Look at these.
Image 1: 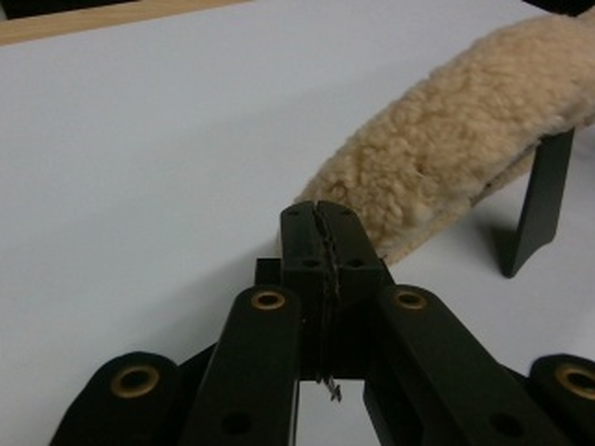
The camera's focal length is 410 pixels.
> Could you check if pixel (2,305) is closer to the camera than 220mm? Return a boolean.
true
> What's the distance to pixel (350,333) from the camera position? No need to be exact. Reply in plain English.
The camera is separated from pixel (350,333) by 82mm.
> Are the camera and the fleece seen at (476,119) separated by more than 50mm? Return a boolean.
true
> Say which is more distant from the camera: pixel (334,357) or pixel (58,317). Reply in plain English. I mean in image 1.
From the camera's viewpoint, the farther of pixel (334,357) and pixel (58,317) is pixel (58,317).
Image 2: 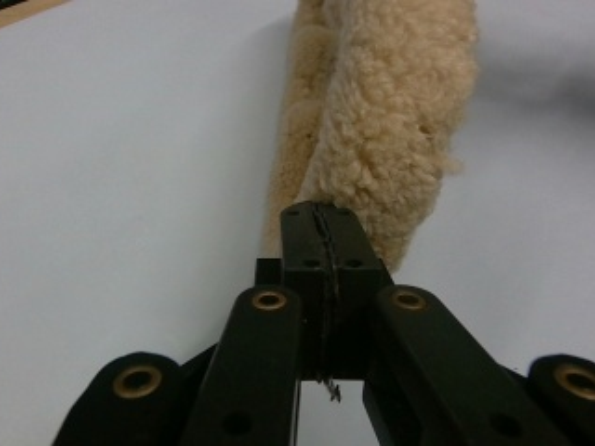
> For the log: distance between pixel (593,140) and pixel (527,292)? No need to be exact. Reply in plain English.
The straight-line distance between pixel (593,140) and pixel (527,292) is 138mm.
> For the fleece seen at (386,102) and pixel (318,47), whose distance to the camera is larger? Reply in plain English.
Of the two, the fleece seen at (386,102) and pixel (318,47), the farther is pixel (318,47).
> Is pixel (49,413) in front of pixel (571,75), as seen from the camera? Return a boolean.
true
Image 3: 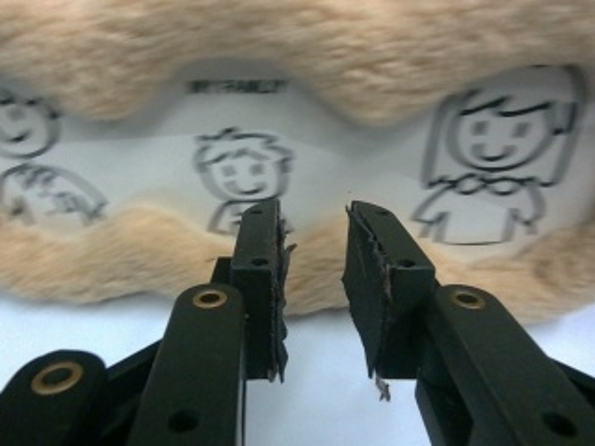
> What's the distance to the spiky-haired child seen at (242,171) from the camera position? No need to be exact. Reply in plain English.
The spiky-haired child seen at (242,171) is at a depth of 147mm.
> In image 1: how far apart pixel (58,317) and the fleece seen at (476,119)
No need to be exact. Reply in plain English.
distance from pixel (58,317) to the fleece seen at (476,119) is roughly 171mm
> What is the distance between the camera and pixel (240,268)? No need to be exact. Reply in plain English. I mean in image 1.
In camera coordinates, pixel (240,268) has a depth of 195mm.
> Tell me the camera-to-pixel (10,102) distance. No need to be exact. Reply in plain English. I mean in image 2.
Pixel (10,102) has a depth from the camera of 272mm.
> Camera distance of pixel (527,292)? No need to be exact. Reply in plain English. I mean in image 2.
From where the picture was taken, pixel (527,292) is about 188mm away.
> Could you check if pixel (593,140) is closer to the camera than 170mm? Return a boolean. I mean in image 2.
false
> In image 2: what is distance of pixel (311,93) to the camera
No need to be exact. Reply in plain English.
The camera sees pixel (311,93) at a depth of 197mm.
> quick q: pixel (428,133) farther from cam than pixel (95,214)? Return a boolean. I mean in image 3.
false
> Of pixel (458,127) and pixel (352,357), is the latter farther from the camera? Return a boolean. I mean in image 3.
true
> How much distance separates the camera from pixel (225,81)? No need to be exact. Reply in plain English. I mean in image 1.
The distance from the camera to pixel (225,81) is 308mm.
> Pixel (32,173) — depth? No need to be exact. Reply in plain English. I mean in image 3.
The depth of pixel (32,173) is 153mm.
